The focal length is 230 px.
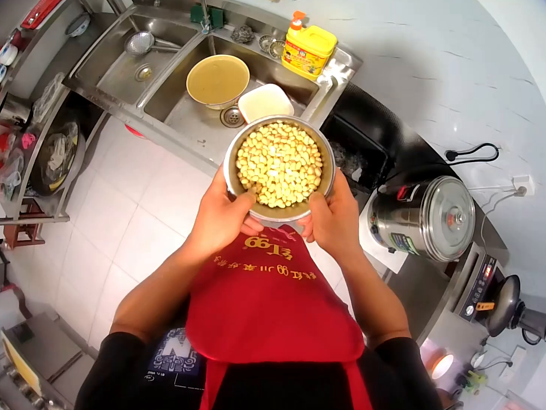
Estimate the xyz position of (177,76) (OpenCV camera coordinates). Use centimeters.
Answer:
(-37.0, -50.5, 73.6)

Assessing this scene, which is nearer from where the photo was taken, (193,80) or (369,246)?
(193,80)

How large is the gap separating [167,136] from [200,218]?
0.52 m

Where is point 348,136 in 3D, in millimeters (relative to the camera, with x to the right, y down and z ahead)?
(399, -364, 1124)

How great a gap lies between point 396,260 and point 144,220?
5.575 ft

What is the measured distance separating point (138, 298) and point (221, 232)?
0.562 ft

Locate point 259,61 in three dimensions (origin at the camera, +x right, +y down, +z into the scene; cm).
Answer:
(-5.7, -61.8, 84.4)

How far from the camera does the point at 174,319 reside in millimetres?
292

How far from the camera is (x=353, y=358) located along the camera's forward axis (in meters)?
0.20

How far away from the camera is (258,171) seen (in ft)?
1.17

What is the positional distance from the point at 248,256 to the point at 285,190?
0.13 m

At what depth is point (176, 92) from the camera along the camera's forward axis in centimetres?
78.7

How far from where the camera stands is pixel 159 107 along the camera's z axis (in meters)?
0.76

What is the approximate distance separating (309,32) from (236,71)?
0.33m

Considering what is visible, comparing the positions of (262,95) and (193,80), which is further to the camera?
(262,95)

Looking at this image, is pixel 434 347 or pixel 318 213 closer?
pixel 318 213

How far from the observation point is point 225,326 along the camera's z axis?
22.4 cm

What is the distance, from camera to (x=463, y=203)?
2.570ft

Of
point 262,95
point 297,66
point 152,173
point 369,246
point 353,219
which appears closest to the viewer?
point 353,219

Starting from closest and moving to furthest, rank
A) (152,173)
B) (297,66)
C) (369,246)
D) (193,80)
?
(297,66), (193,80), (369,246), (152,173)

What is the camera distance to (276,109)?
2.798 ft

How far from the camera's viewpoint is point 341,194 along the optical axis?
30.7 cm

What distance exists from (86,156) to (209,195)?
5.258 ft
